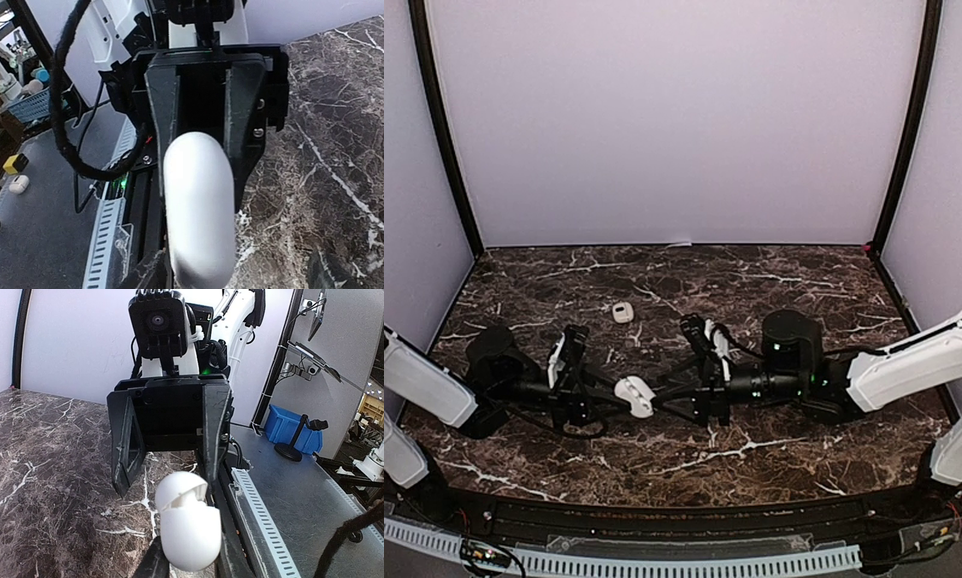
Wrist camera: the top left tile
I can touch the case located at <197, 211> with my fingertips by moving 1 centimeter to the left, 2 centimeters up and 1 centimeter forward.
